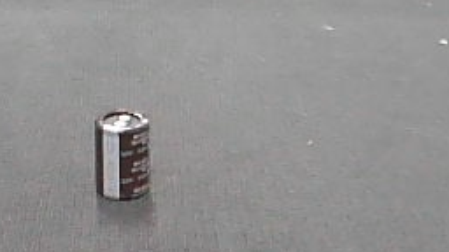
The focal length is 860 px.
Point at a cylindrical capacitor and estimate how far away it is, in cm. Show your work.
Pixel: (123, 130)
Endpoints: (122, 111), (122, 200)
Size in pixels = 200 - 111 = 89 px
Actual size ≈ 4.8 cm
Distance from the camera = focal length * actual size / size in pixels = 860 * 4.8 / 89 = 46.4 cm
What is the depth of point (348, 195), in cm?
47.9
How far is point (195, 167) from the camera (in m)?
0.51
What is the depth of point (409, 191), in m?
0.49
